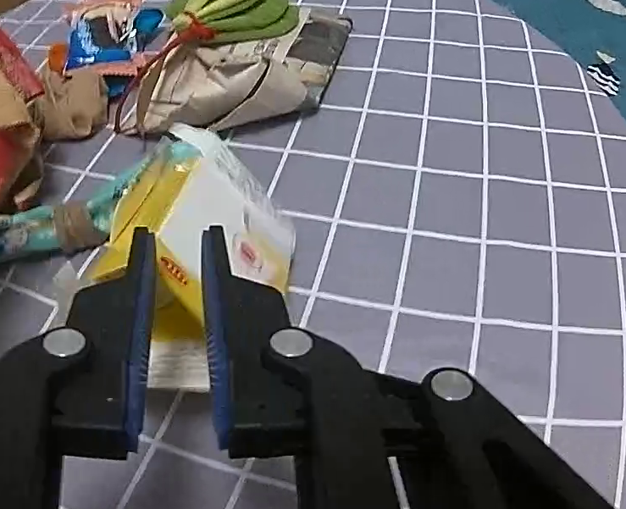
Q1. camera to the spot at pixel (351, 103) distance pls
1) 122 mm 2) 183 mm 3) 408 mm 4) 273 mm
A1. 4) 273 mm

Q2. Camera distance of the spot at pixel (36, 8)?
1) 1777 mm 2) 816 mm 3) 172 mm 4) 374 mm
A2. 4) 374 mm

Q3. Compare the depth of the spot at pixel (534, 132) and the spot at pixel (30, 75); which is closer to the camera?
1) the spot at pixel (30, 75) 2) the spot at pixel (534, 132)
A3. 1) the spot at pixel (30, 75)

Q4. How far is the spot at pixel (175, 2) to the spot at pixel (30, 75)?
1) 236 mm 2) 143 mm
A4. 2) 143 mm

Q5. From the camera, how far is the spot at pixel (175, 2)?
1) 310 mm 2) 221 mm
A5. 1) 310 mm

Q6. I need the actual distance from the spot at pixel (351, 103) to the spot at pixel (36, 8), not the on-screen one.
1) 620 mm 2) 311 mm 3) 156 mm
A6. 2) 311 mm

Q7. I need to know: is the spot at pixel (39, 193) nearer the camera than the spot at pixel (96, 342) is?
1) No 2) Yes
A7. 1) No

